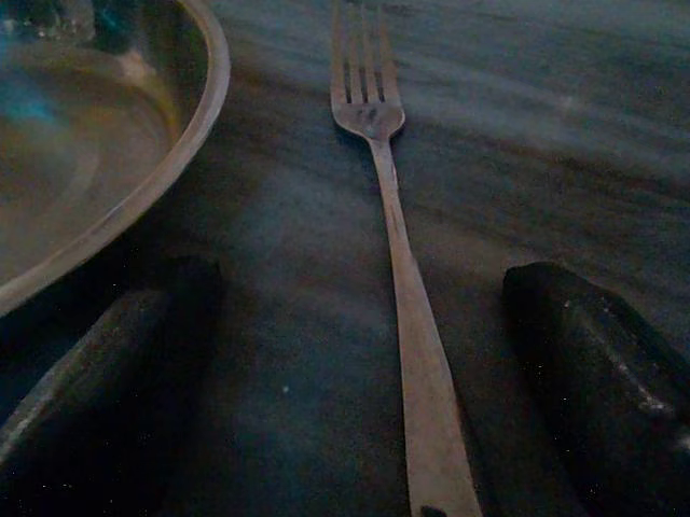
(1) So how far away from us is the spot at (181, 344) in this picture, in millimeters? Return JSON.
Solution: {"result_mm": 74}
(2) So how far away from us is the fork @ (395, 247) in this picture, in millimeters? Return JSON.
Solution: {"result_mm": 108}
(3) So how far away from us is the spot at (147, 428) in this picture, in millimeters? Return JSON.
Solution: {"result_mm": 63}
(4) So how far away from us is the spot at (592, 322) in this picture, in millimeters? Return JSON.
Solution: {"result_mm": 70}
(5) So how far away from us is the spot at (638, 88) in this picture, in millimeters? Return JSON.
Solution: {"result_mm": 155}
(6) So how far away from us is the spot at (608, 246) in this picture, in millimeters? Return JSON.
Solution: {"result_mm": 115}
